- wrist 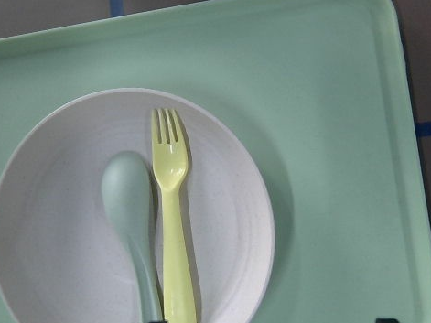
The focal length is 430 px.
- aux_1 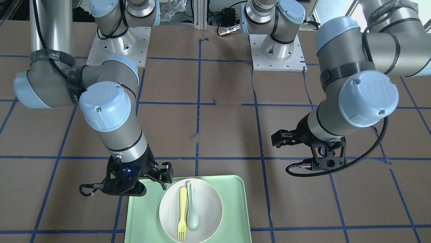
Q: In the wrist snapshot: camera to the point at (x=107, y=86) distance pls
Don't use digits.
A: Thirty-three centimetres.
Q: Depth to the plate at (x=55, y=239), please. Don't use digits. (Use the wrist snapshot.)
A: Thirty-one centimetres.
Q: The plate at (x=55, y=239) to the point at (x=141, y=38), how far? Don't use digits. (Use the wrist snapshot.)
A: Sixteen centimetres.
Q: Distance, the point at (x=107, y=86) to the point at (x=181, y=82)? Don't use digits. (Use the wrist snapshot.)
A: Six centimetres.
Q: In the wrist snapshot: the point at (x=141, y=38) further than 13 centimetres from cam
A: Yep.
